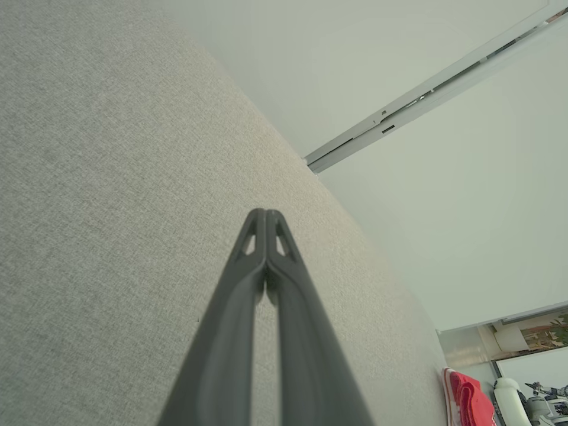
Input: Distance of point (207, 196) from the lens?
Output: About 262 mm
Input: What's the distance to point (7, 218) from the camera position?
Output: About 139 mm
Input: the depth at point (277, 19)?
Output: About 670 mm
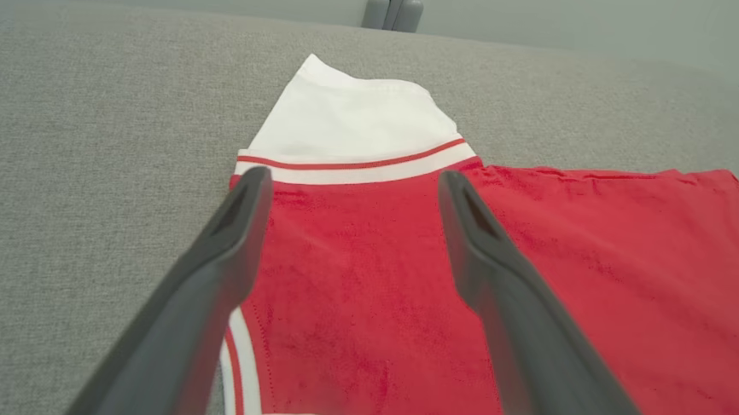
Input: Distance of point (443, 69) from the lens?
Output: About 379 mm
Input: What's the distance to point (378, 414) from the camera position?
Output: About 198 mm
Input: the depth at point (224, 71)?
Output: About 298 mm
